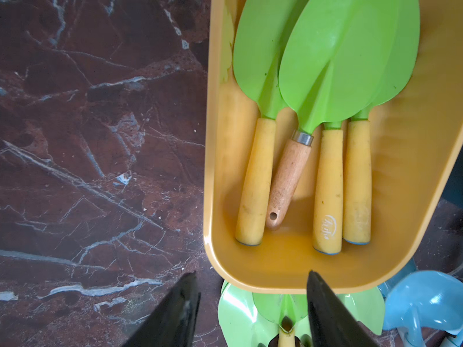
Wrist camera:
What's the sideways correction so the jaws line up with the yellow handle near (328, 205)? Answer: 6.5 centimeters to the right
In the wrist image, what vertical offset does the lime-green shovel near (268, 18) have from the end effector's pointing axis? Answer: 11.7 centimeters up
how much further does the gripper need to advance to be level with the lime-green shovel near (268, 18) Answer: 10.7 centimeters
how far left-right is the lime-green shovel near (268, 18) relative to the hand Answer: 1.2 centimeters to the right
what's the forward distance to the yellow handle near (328, 205) from the fingertips along the gripper's pointing direction Answer: 7.3 centimeters
